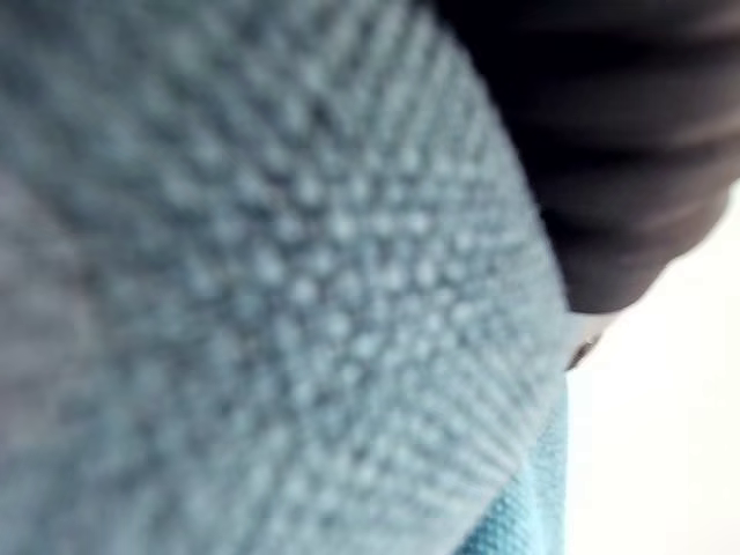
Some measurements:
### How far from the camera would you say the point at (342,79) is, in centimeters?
3.6 cm

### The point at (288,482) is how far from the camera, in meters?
0.036 m

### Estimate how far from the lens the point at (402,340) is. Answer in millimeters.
43 mm

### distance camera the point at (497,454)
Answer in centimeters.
6.1 cm

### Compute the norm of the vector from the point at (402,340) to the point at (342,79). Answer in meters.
0.030 m

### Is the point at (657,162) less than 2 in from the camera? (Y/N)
N

